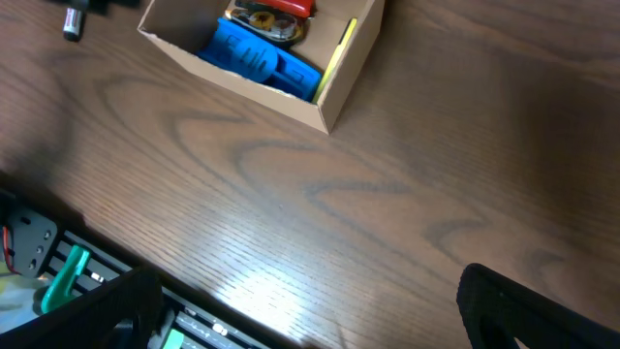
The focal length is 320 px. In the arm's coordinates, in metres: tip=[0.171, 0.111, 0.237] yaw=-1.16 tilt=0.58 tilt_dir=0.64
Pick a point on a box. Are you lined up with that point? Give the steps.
Box: at (177, 25)
Going straight down, the gripper lands at: (340, 236)
Offset right in the picture: about -0.170 m
Offset up in the picture: about 0.220 m
Picture right, in the arm's axes = (cos(yaw), sin(yaw)) = (cos(-1.16), sin(-1.16)) = (0.399, -0.917)
Picture up, in the arm's axes = (-sin(yaw), cos(yaw)) = (0.917, 0.399)
Move = offset right * picture right + offset up * picture up = -0.170 * (0.399, -0.917) + 0.220 * (0.917, 0.399) = (0.134, 0.244) m
Goal = tip + move = (0.171, 0.111) + (0.134, 0.244) = (0.305, 0.355) m
Length of the move = sqrt(0.134^2 + 0.244^2) = 0.278 m
Lined up (within 0.02 m)? 0.278 >= 0.02, so no
